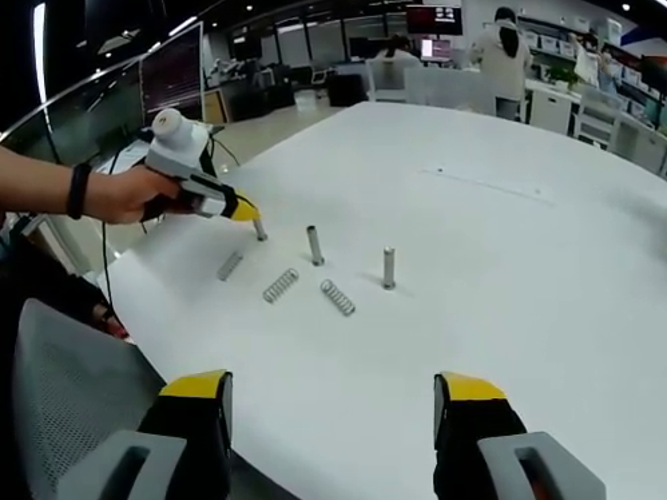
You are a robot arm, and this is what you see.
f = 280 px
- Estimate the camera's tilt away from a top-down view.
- Roughly 50°
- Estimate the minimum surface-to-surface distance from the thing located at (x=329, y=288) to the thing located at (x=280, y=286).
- Roughly 39 mm
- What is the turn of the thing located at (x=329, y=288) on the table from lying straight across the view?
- Roughly 57°
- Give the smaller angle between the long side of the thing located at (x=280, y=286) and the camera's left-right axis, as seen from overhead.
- Roughly 50°
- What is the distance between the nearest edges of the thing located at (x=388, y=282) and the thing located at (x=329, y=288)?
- Roughly 46 mm
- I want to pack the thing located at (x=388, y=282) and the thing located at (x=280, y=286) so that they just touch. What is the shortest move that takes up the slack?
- Roughly 111 mm
